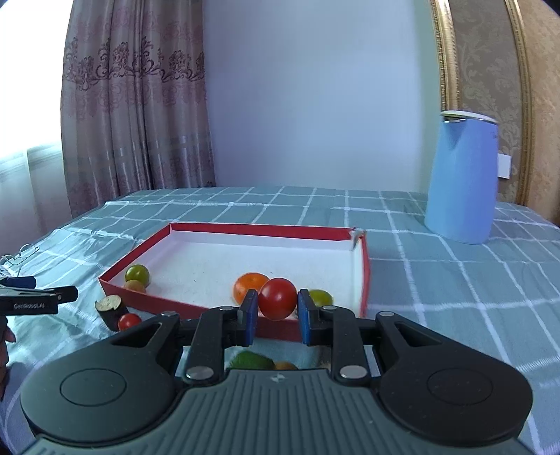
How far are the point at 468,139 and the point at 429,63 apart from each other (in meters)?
0.740

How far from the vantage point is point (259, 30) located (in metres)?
1.043

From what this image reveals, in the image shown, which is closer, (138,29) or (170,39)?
(138,29)

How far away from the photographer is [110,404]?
39 millimetres

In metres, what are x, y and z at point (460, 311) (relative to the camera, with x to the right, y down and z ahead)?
(0.210, 0.089, 0.236)

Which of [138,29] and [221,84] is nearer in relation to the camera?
[138,29]

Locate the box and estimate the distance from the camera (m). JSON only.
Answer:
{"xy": [365, 277], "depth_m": 0.271}

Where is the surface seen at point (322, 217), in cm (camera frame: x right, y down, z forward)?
(9.2, -3.1, 51.8)

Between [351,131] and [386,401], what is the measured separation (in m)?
1.160

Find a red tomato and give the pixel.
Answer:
(277, 298)

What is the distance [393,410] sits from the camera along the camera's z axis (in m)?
0.041

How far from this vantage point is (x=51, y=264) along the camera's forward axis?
376 millimetres

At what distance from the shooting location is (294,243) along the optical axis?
394 mm

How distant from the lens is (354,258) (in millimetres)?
353

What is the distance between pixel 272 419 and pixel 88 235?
0.642 metres

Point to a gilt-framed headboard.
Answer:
[490, 88]

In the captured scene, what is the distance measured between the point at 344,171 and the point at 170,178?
0.838 m

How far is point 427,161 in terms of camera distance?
927 millimetres

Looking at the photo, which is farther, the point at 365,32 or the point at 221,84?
the point at 221,84

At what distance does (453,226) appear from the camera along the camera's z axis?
0.392 m
